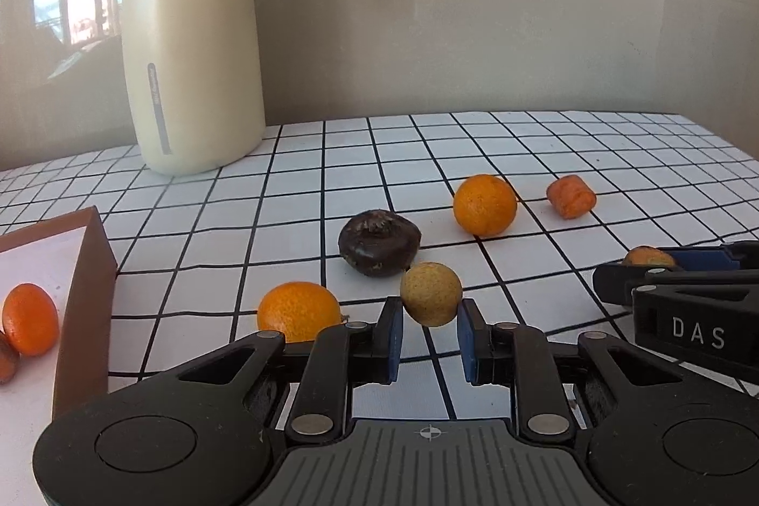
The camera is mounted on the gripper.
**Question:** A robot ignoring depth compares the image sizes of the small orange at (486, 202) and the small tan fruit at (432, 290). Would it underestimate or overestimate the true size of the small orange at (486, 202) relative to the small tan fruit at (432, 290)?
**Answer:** Underestimate.

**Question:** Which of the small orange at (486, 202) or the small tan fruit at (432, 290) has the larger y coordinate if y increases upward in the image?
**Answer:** The small orange.

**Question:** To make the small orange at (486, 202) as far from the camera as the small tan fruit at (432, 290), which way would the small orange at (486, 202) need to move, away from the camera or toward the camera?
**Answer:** Toward the camera.

